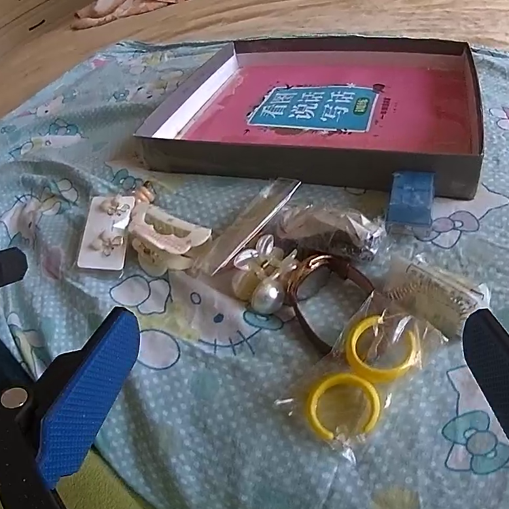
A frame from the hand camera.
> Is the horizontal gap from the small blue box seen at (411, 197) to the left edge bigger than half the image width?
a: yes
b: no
a
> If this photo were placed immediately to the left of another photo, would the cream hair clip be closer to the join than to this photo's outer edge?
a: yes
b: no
b
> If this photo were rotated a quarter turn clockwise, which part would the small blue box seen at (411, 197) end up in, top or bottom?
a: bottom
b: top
a
